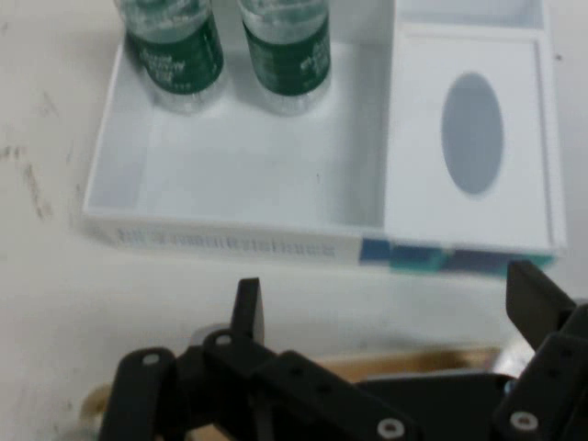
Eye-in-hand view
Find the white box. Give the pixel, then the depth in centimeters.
(240, 156), 45.0 cm
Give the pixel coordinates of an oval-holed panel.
(471, 133)
